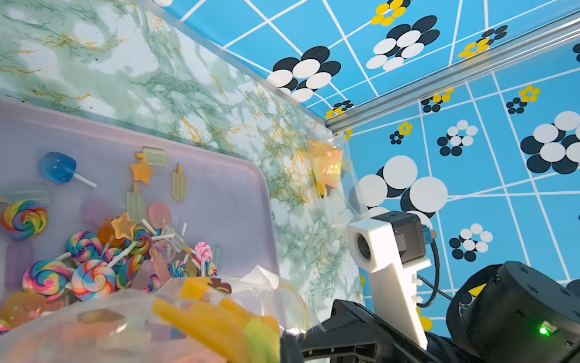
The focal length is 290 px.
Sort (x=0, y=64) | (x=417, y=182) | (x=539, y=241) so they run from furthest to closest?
(x=417, y=182)
(x=539, y=241)
(x=0, y=64)

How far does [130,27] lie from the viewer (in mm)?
310

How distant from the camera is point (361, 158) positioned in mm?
823

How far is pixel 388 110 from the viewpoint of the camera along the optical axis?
0.782m

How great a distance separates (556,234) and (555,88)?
0.268 m

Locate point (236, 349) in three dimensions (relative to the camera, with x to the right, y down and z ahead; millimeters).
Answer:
(-15, 42, 78)

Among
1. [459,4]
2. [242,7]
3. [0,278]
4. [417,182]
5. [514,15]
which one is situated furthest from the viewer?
[417,182]

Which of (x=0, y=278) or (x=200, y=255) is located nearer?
(x=0, y=278)

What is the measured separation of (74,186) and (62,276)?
0.232 feet

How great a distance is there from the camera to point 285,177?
0.537 metres

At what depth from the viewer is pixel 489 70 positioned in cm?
68.9

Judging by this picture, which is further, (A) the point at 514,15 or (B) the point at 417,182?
(B) the point at 417,182

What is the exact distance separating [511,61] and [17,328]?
868 millimetres

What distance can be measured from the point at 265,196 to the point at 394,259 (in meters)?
0.254

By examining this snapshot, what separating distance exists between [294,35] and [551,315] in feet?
1.522

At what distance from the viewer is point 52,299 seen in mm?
182

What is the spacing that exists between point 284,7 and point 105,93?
297 mm

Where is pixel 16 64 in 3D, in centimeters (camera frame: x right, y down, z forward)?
(-21.2, -8.5, 20.7)

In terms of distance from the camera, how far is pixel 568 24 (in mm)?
616

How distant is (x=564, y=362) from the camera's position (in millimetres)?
210

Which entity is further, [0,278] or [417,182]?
[417,182]

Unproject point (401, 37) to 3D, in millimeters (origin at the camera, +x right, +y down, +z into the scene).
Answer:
(205, -252, 582)

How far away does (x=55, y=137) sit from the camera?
0.711 feet
